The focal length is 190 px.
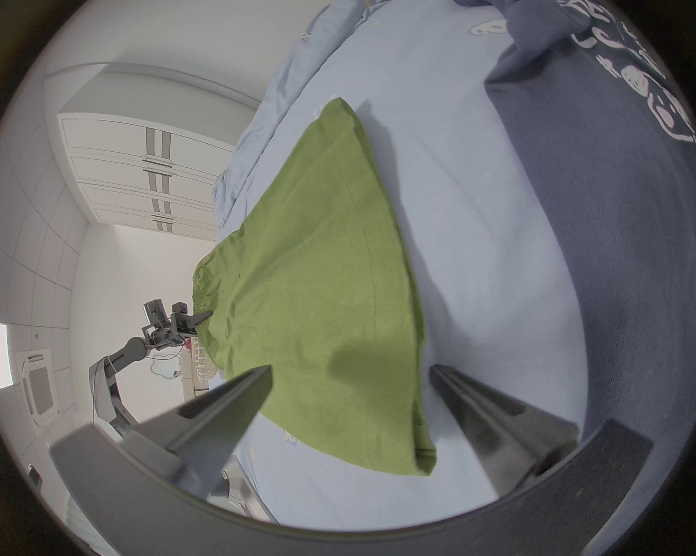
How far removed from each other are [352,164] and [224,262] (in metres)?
0.313

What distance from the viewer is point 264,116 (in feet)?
1.316

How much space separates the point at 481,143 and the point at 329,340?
0.135 meters

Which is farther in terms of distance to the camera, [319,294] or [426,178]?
[319,294]

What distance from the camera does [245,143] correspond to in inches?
19.84

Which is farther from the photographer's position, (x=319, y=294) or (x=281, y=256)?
(x=281, y=256)

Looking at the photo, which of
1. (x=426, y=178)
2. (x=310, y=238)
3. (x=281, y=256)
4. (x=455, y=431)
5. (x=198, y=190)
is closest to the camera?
(x=455, y=431)

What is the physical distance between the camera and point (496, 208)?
6.5 centimetres

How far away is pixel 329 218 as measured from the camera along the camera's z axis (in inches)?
4.91

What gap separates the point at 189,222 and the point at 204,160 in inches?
38.16

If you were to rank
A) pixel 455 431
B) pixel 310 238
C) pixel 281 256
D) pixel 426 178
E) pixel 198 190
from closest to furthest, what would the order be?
1. pixel 455 431
2. pixel 426 178
3. pixel 310 238
4. pixel 281 256
5. pixel 198 190

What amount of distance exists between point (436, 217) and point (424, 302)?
4.3cm

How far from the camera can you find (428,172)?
0.297 feet

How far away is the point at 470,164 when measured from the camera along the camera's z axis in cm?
7.3

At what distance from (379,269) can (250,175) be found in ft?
2.041

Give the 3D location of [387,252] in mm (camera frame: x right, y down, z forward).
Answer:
(21, -13, 95)

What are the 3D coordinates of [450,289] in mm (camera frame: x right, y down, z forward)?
(46, 5, 77)

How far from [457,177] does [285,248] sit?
0.440 feet

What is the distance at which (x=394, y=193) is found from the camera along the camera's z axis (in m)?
0.107

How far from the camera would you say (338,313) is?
109 millimetres

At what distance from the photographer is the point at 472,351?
6.6 centimetres

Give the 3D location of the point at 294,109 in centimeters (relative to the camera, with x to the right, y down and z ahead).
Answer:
(-11.5, -36.9, 31.5)

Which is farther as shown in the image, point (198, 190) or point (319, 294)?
point (198, 190)
